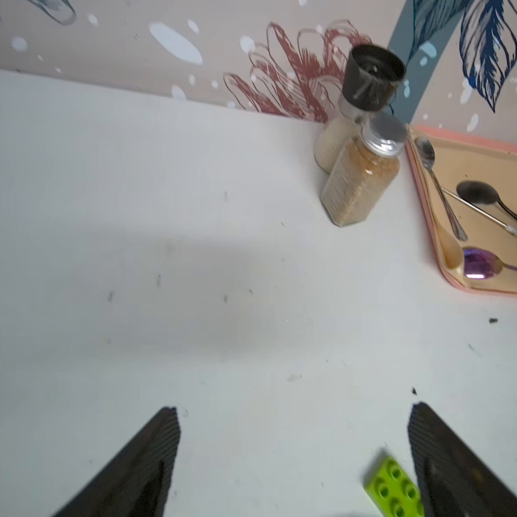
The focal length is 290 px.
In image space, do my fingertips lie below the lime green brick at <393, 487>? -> No.
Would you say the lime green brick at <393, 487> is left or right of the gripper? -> Right.
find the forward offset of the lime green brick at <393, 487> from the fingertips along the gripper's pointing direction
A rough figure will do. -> 0.06 m.
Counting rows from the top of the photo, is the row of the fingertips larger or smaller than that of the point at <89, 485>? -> Smaller.
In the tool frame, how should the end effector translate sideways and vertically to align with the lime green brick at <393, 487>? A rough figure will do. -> Right 0.08 m, down 0.17 m.
